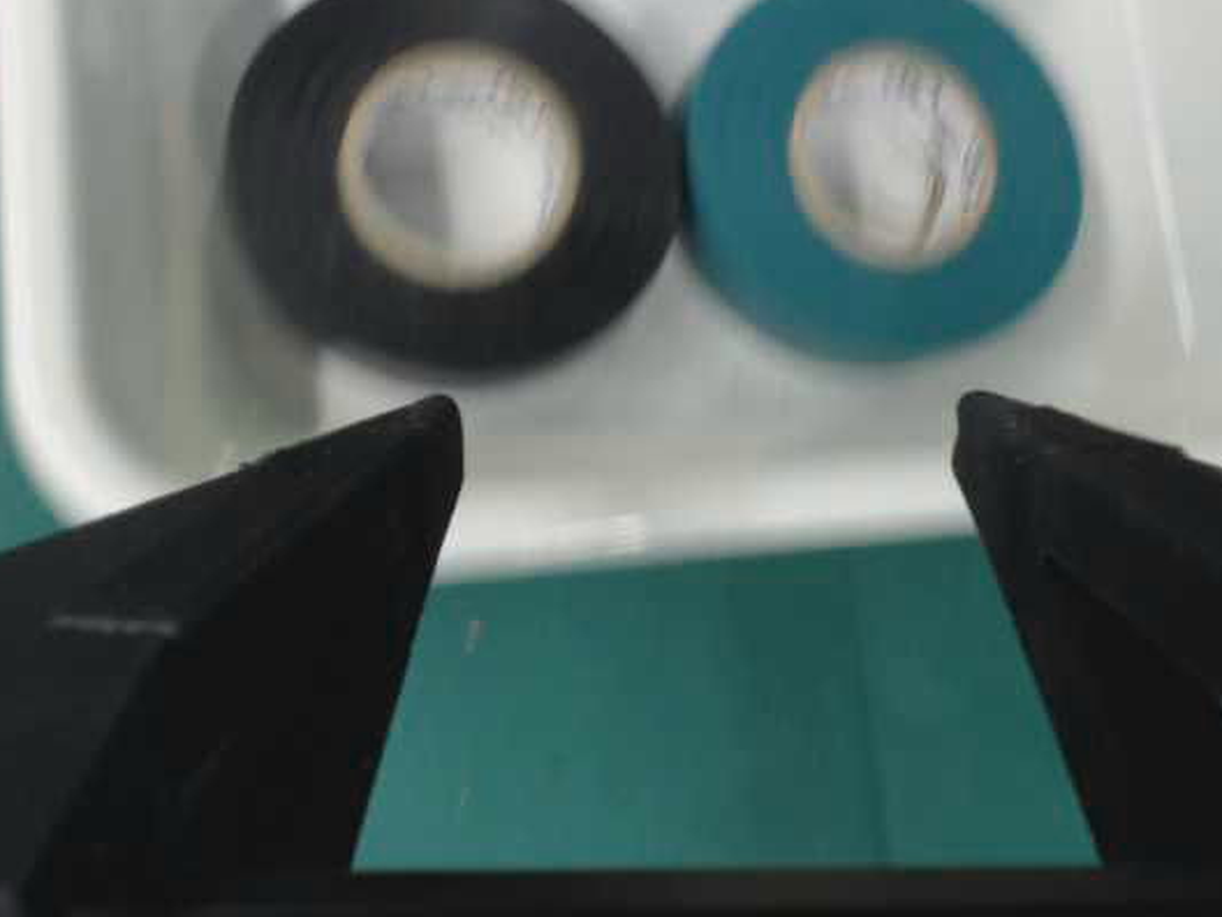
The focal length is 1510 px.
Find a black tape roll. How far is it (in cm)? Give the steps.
Position in the image: (346, 292)
Edge pixels: (228, 141), (678, 194)
Size in pixels = √((678 - 228)² + (194 - 141)²) = 453 px
Actual size ≈ 7.0 cm
Distance from the camera = focal length × actual size / size in pixels = 1510 × 7.0 / 453 = 23.3 cm
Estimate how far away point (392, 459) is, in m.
0.130
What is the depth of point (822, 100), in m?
0.258
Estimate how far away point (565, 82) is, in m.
0.241
